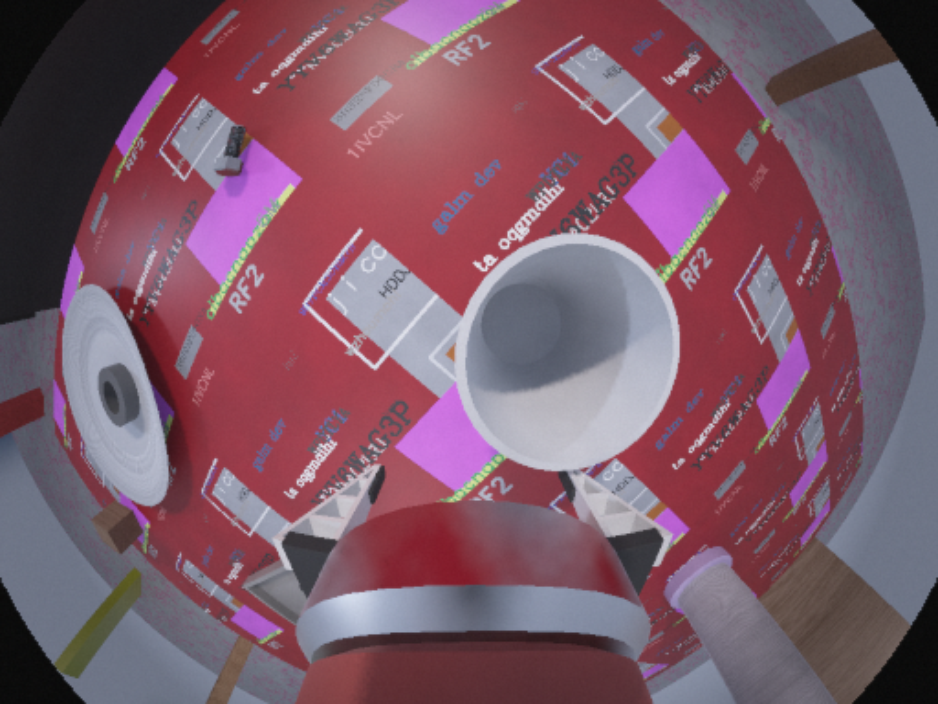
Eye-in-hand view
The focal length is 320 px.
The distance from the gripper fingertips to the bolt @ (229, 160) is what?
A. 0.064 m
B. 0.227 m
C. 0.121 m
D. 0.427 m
B
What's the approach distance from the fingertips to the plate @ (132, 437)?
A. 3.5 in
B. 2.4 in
B
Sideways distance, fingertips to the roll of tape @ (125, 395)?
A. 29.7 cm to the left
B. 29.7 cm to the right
A
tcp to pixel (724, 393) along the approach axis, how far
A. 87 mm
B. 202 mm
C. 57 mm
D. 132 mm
A
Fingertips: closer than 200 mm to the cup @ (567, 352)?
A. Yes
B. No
A
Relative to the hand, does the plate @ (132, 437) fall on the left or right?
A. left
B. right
A
